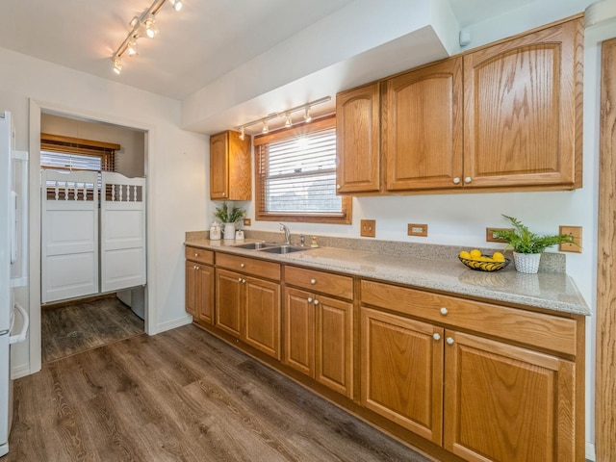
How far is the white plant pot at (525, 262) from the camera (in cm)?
152.8
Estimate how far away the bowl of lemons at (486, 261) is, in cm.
160.7
